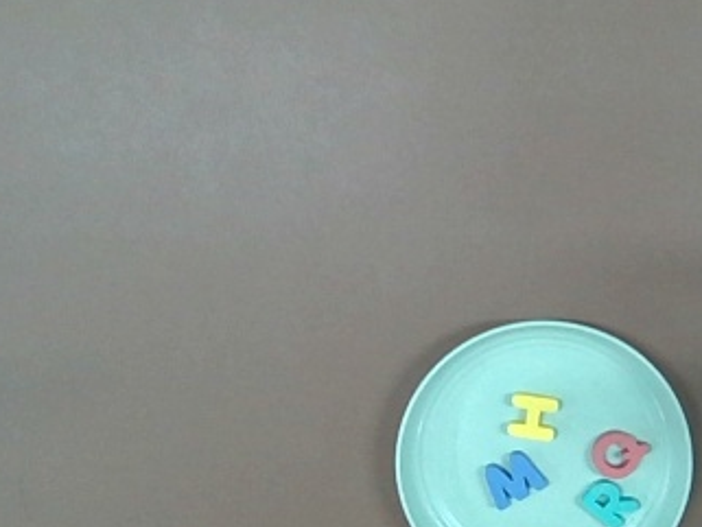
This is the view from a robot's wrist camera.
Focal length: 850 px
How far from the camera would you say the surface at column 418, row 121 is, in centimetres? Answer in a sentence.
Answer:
In this image, the depth of the surface at column 418, row 121 is roughly 56.6 cm.
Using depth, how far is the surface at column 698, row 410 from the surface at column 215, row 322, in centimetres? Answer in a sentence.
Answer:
The distance separating the surface at column 698, row 410 and the surface at column 215, row 322 is roughly 33.9 cm.
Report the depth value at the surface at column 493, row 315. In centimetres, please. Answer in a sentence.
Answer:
The surface at column 493, row 315 is at a depth of 57.1 cm.
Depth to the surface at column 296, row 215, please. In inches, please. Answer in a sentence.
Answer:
From the viewpoint of this photo, the surface at column 296, row 215 is 23.1 in away.
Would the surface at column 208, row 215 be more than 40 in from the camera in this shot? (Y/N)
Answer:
N.
